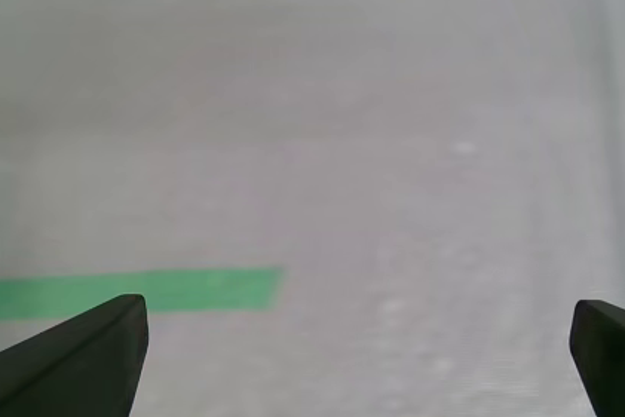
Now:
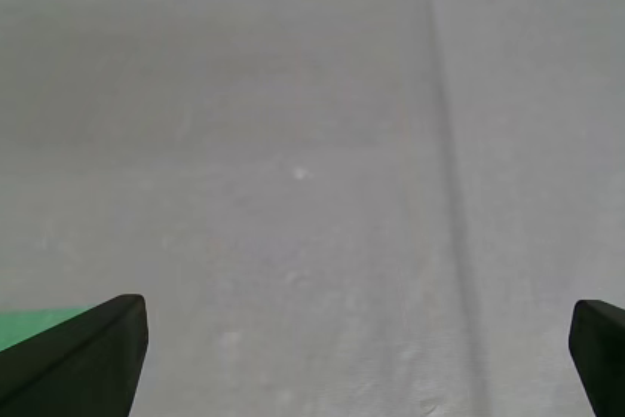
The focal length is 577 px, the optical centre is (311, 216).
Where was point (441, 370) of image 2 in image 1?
hidden
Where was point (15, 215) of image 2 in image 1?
[181, 176]
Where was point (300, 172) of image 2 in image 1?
[460, 146]
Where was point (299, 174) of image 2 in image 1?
[458, 148]
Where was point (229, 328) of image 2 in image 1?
[390, 296]
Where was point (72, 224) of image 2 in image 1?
[235, 187]
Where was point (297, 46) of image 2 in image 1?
[459, 19]
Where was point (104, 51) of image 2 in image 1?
[269, 17]
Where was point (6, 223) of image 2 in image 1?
[172, 183]
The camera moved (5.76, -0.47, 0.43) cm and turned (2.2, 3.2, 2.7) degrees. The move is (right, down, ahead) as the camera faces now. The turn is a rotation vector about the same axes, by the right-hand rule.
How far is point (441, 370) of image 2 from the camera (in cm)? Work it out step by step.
In image 1: hidden, so can't triangulate
Depth ≈ 24.8 cm
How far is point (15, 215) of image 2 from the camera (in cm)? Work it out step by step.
In image 1: (181, 176)
Lens distortion: small
Without the rotation = (181, 176) rotated by (-2.2, -3.2, -2.7) degrees = (146, 205)
Parallax in x = 146 - 15 = 131 px
Pixels from centre = 146 - 311 = -165 px
Depth = (focal length × move right - pixels from centre × move ahead) / parallax = (577 × 5.76 - (-165) × 0.43) / 131 = (3323.52 - (-70.95)) / 131 = 3394.47 / 131 = 25.9 cm
